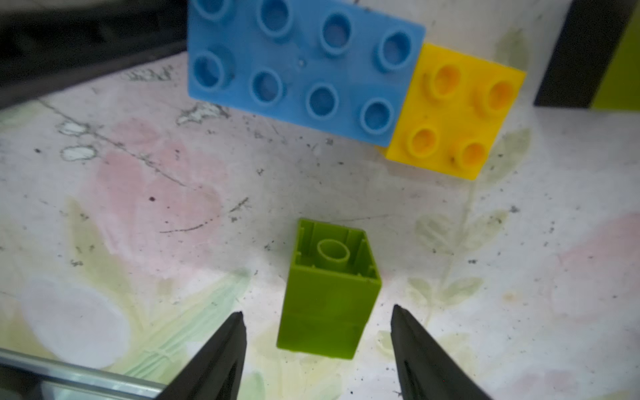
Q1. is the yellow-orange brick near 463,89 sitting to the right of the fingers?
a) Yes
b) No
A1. a

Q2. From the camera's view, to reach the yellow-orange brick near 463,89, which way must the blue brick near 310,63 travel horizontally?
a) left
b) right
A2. b

